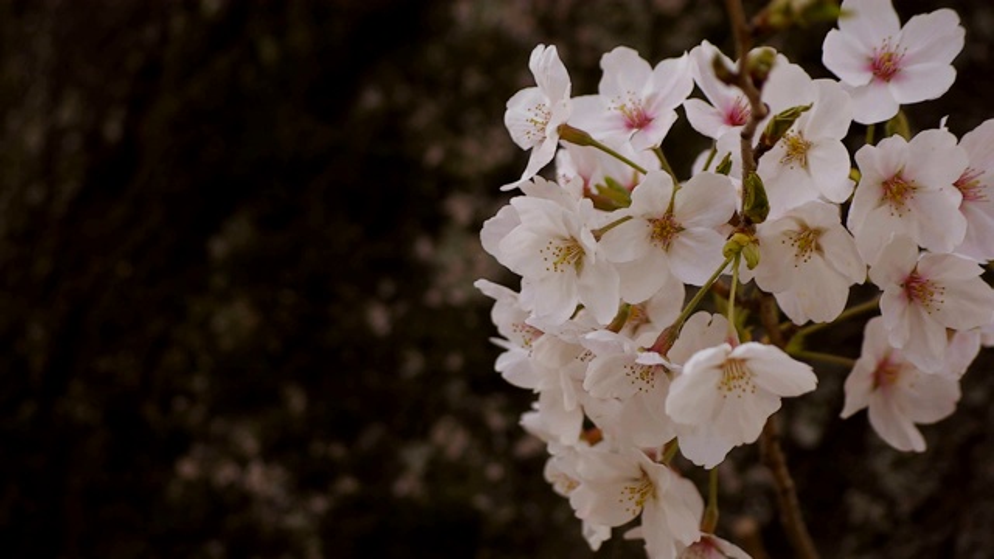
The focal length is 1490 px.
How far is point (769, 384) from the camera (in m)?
0.331
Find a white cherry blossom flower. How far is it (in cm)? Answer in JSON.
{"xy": [679, 354], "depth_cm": 34.5}
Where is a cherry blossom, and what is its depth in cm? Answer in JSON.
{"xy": [736, 388], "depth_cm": 33.2}
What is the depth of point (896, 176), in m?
0.336
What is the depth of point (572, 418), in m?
0.371
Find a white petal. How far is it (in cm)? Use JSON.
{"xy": [775, 370], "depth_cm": 32.6}
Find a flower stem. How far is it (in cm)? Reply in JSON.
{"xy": [687, 312], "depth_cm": 34.6}
